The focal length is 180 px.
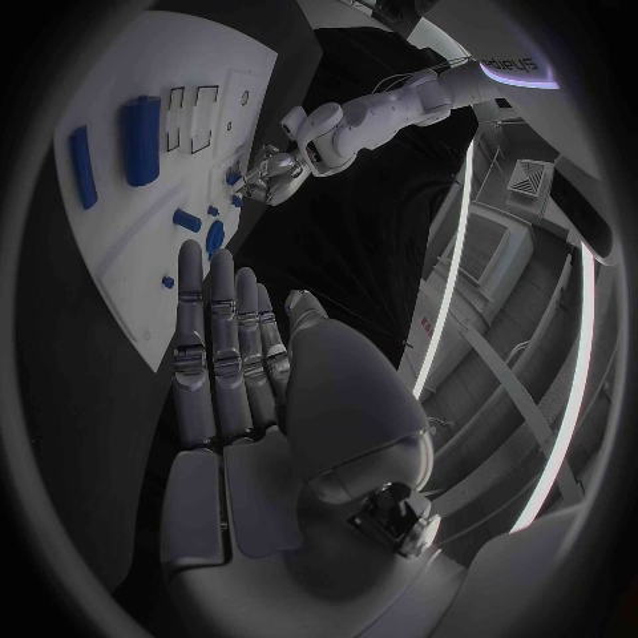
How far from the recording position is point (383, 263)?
3.633 feet

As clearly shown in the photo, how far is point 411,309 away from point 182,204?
1404mm

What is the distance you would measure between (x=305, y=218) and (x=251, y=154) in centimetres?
62.0

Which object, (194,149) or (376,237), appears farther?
(376,237)

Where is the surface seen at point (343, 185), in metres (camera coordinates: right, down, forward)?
(0.171, -0.614, 0.918)

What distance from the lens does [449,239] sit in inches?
90.31

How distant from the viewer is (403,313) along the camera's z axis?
123.4 cm

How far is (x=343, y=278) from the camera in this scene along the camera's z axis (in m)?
1.073

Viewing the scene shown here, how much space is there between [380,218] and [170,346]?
1149 millimetres

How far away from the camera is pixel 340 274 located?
3.491 ft

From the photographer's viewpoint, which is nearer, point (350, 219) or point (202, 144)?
point (202, 144)

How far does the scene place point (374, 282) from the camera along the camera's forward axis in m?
1.135

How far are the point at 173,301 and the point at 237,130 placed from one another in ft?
0.831

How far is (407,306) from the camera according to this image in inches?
48.80

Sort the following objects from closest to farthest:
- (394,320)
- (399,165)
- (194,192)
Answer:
(194,192) → (399,165) → (394,320)

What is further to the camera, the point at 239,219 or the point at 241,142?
the point at 239,219

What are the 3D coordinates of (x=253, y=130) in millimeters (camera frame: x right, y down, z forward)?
(-121, -302, 273)

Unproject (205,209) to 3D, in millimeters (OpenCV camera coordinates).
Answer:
(-185, -150, 253)

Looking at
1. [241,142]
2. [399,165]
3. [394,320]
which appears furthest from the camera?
[394,320]

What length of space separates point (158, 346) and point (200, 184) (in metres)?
0.220

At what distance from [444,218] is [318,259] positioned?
109.35 inches

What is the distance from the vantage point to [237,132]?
220mm

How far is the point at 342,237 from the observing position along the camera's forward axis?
3.312 ft
